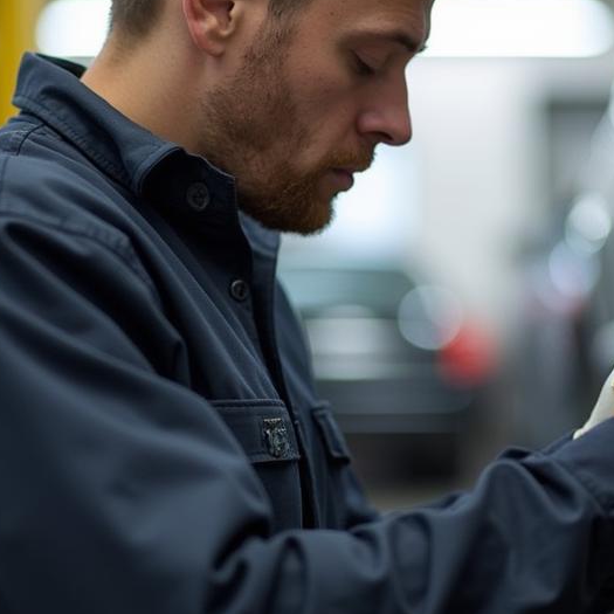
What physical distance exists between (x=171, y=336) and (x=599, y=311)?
7.97ft

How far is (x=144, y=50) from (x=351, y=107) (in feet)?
0.66

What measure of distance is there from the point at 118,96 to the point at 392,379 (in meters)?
7.37

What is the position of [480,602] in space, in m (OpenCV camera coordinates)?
(0.12, 0.21, 1.10)

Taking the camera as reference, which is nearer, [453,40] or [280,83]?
[280,83]

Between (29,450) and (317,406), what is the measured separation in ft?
2.14

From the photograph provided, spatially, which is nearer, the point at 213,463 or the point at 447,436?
the point at 213,463

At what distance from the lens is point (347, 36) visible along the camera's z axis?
141 centimetres

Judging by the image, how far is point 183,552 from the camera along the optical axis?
1.03 metres

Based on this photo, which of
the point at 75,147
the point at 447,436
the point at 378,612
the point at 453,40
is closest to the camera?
the point at 378,612

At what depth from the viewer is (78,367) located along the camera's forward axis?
1.09 metres

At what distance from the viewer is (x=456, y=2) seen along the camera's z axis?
13.8m

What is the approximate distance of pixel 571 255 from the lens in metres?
4.33

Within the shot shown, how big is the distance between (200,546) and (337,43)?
1.82ft

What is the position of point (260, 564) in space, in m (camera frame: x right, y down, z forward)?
(-0.03, 0.17, 1.06)

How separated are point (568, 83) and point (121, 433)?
1377 centimetres

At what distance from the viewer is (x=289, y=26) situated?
1401 mm

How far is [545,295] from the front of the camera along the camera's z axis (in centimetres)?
536

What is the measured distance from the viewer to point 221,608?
1.04 meters

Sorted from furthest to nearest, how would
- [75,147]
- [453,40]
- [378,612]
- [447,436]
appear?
[453,40]
[447,436]
[75,147]
[378,612]

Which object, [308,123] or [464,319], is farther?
[464,319]

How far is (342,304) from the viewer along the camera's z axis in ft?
29.1

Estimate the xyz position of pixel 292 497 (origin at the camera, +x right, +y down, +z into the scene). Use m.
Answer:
(-0.01, 0.17, 1.39)
